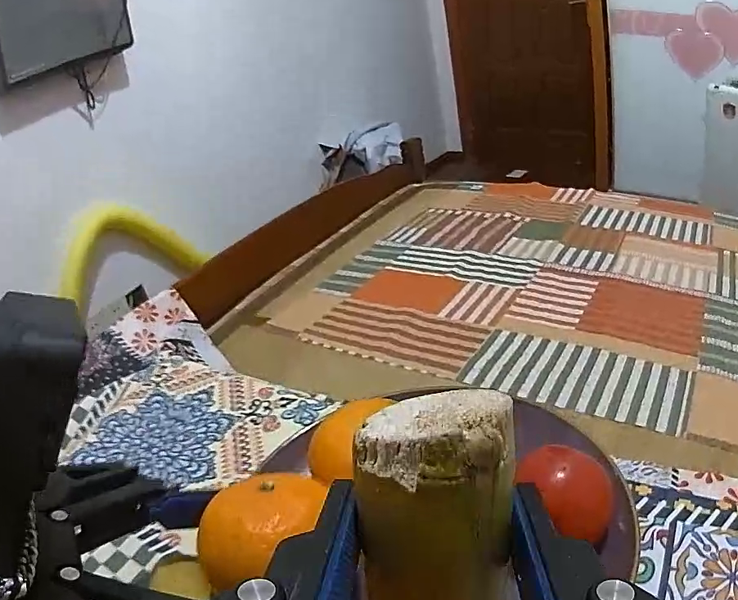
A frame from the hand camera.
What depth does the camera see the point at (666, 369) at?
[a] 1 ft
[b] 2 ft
b
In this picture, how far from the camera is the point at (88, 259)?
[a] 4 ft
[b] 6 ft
a
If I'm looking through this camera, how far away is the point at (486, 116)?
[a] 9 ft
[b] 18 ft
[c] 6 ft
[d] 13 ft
a
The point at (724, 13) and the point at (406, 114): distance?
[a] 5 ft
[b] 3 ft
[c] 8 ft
a
